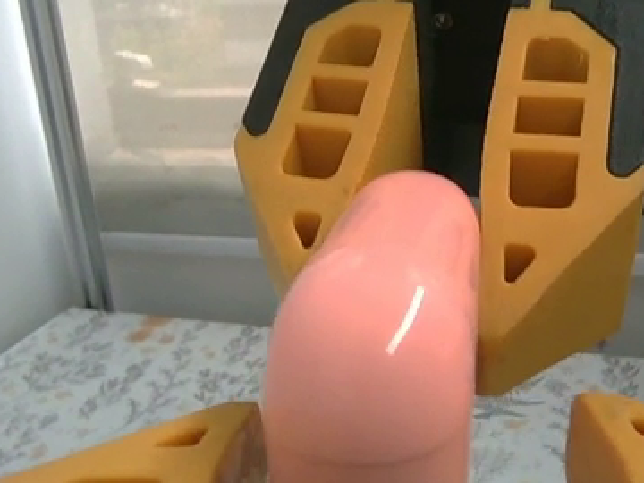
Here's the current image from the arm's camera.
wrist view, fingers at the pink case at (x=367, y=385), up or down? up
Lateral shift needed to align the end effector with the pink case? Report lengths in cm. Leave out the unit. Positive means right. -0.5
